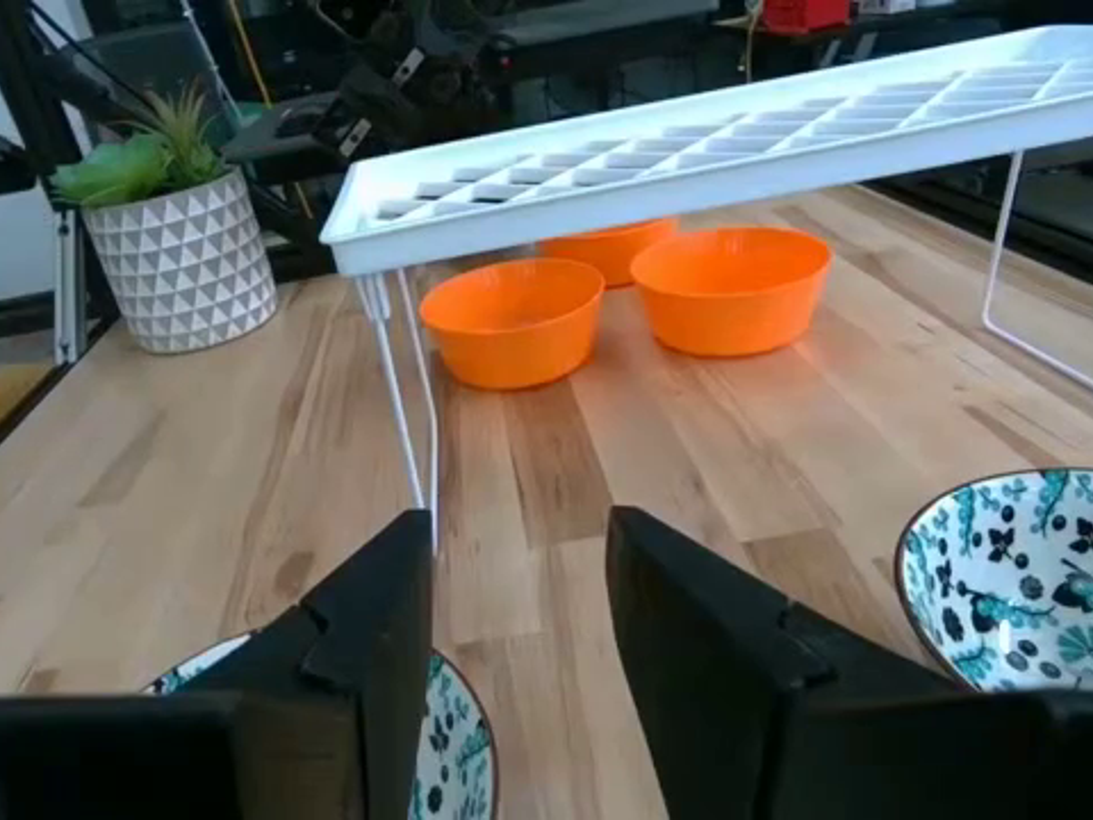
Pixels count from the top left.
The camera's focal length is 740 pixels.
### Swinging the camera to the left, is the patterned bowl near (x=1032, y=577) lost from view later or earlier than the middle of the current shot?
earlier

### Which way should the patterned bowl near (x=1032, y=577) be pushed to move it toward the middle of the photo, right or left?
left

